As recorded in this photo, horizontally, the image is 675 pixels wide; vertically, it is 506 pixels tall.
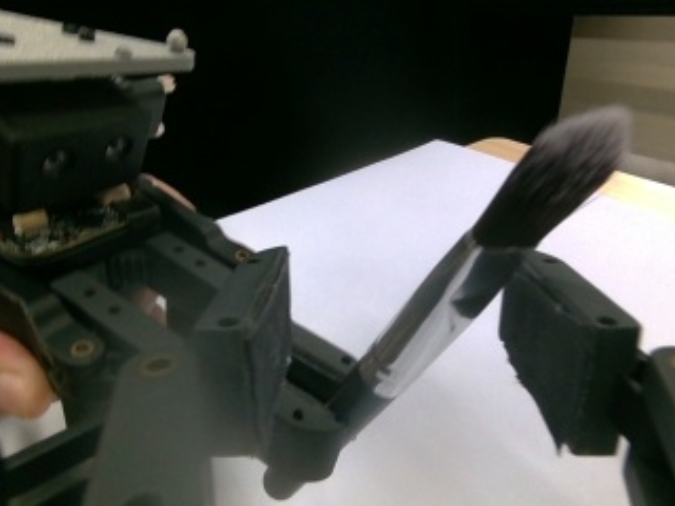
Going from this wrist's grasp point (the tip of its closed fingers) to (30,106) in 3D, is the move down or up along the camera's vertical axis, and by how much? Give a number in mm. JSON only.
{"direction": "up", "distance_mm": 43}

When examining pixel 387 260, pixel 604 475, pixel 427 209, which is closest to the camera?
pixel 604 475

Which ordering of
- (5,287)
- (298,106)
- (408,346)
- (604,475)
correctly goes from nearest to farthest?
(408,346) → (5,287) → (604,475) → (298,106)

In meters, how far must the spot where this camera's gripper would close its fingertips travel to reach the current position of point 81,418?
0.084

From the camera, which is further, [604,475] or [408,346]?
[604,475]

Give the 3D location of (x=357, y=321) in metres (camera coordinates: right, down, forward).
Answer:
(0.014, 0.048, 0.322)

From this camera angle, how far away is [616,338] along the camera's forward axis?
0.212 ft

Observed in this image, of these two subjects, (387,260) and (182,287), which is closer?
(182,287)

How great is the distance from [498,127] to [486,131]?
0.046m

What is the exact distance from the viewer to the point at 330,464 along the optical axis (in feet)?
0.368

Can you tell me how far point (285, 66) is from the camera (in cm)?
81.2

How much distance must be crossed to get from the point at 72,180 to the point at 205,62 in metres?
0.688

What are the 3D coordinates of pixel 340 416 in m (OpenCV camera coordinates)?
(0.001, 0.040, 0.112)

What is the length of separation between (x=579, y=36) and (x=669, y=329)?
57.31 inches

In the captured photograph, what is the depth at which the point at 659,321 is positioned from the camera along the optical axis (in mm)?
275

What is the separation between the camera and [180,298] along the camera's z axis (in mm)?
159

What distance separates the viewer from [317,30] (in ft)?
2.671

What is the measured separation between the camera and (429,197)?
0.461 metres

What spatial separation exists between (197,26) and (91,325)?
721 millimetres

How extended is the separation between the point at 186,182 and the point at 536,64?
902 mm

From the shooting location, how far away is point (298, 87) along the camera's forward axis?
0.837m

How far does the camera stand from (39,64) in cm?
10.8

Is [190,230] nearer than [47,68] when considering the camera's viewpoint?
No

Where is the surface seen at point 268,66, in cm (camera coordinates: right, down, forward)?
(-11.8, -32.4, 79.7)

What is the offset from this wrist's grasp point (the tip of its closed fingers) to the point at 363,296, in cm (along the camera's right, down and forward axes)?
(0.6, 2.6, 23.3)

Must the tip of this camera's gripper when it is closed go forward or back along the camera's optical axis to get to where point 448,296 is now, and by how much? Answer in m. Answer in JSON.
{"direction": "back", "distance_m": 0.029}

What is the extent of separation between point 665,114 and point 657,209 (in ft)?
3.759
